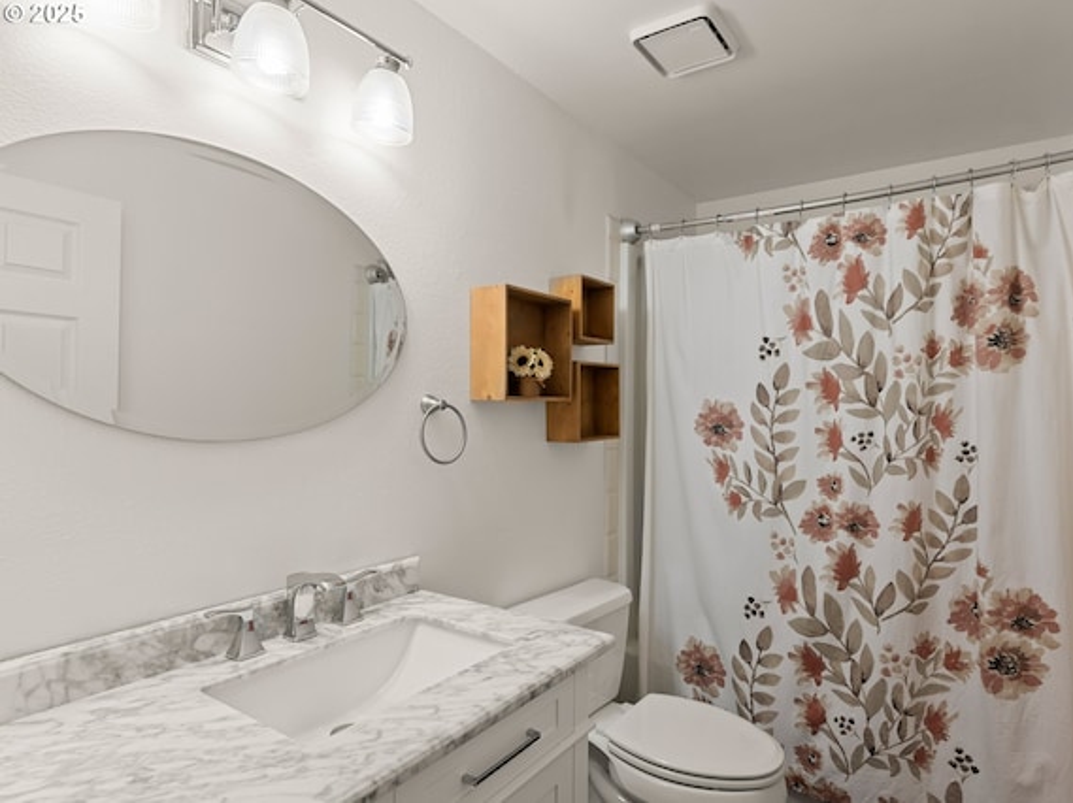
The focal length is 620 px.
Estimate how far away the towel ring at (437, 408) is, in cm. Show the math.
Endpoints: (441, 397), (441, 465)
Physical size ≈ 16.9 cm
Size in pixels = 465 - 397 = 68 px
Depth = focal length × physical size / size in pixels = 620 × 16.9 / 68 = 154.1 cm
